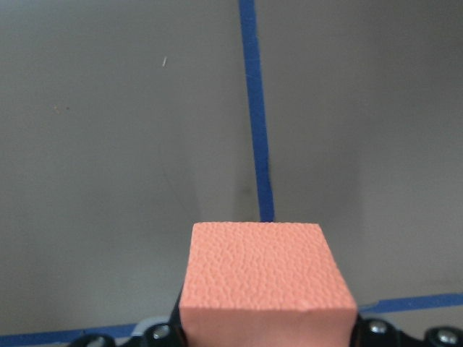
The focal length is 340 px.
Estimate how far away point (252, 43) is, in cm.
20.8
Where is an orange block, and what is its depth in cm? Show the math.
Pixel: (264, 285)
Endpoints: (184, 284), (345, 284)
Span in the image = 345 - 184 = 161 px
True span ≈ 5.6 cm
Distance = focal length * true span / span in the image = 340 * 5.6 / 161 = 11.8 cm
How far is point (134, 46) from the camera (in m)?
0.21
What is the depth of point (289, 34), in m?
0.21
